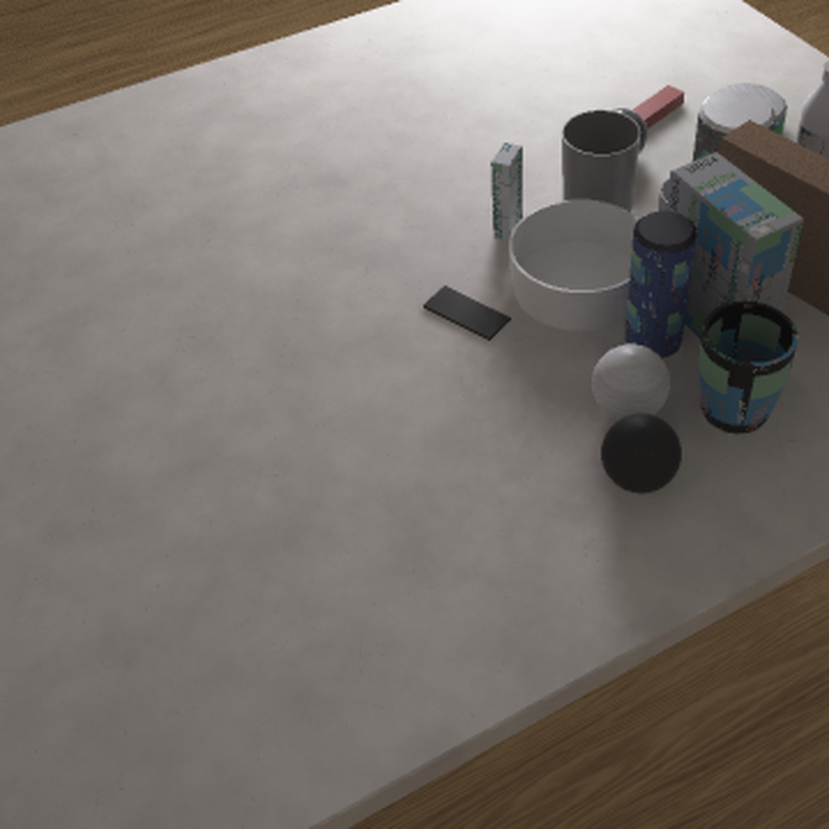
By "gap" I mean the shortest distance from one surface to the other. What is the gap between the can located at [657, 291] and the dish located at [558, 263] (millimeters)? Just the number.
9

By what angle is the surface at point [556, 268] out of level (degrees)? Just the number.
0

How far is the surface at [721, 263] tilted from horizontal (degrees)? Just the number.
90

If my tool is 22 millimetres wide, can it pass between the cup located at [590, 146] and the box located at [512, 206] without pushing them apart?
yep

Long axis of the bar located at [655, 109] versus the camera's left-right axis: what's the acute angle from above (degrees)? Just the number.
44

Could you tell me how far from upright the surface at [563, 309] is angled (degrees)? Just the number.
4

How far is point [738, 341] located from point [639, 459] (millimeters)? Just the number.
164

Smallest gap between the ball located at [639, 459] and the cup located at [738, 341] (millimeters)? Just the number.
50

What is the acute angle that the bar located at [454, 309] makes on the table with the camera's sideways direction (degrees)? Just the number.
40

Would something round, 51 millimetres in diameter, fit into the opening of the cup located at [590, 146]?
yep

